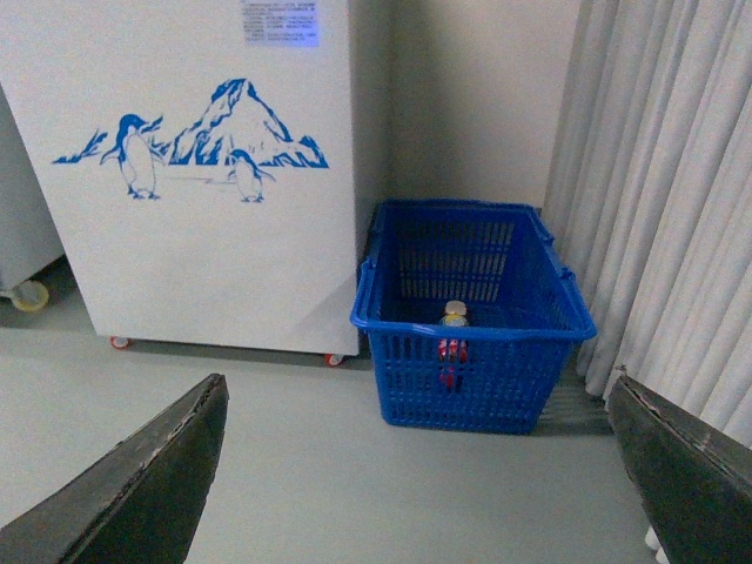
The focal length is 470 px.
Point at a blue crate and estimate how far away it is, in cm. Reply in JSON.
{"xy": [478, 253], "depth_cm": 104.2}
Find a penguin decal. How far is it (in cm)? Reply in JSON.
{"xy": [134, 153], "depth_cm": 70.8}
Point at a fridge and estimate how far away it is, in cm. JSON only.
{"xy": [205, 135], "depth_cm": 68.6}
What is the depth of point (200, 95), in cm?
65.7
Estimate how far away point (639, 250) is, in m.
0.694
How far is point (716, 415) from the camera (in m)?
0.509
